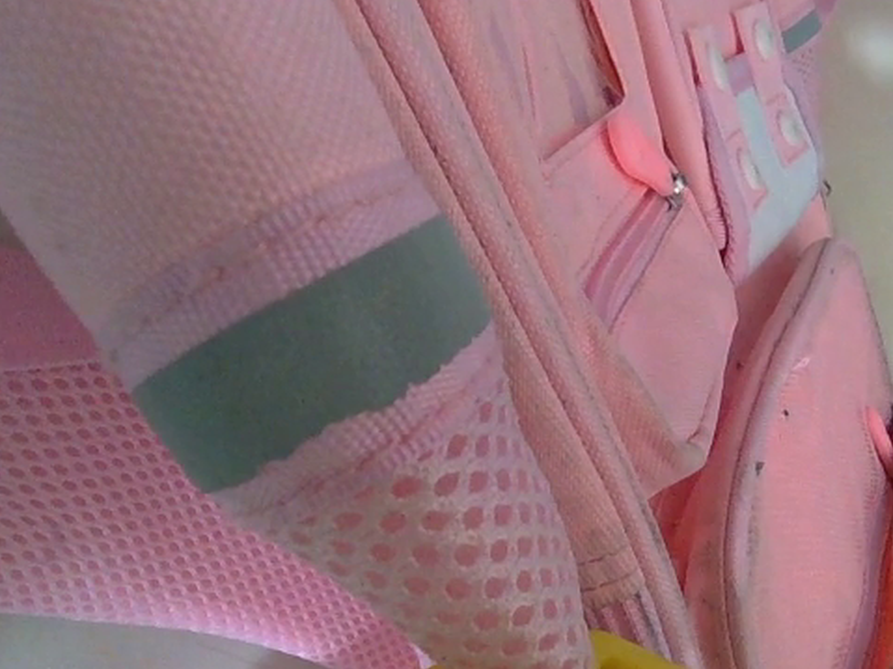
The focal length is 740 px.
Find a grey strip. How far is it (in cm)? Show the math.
Pixel: (338, 349)
Endpoints: (285, 298), (348, 417)
Apparent size = √((348 - 285)² + (417 - 298)²) = 135 px
Physical size ≈ 1.0 cm
Depth = focal length × physical size / apparent size = 740 × 1.0 / 135 = 5.5 cm
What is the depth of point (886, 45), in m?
0.443
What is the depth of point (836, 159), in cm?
52.4
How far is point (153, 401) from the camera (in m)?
0.058
